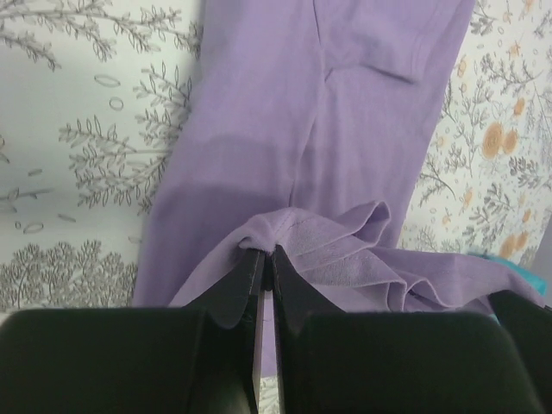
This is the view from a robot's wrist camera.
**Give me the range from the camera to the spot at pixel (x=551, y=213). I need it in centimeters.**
I'd estimate 51.2 cm.

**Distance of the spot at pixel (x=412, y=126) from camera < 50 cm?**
Yep.

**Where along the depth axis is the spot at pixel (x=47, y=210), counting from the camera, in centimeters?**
The depth is 16.8 cm.

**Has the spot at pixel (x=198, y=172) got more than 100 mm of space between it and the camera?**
Yep.

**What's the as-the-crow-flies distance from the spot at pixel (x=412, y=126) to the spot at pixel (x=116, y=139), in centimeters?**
About 22.6 cm, straight-line.

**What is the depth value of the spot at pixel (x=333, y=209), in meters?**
0.253 m, roughly.

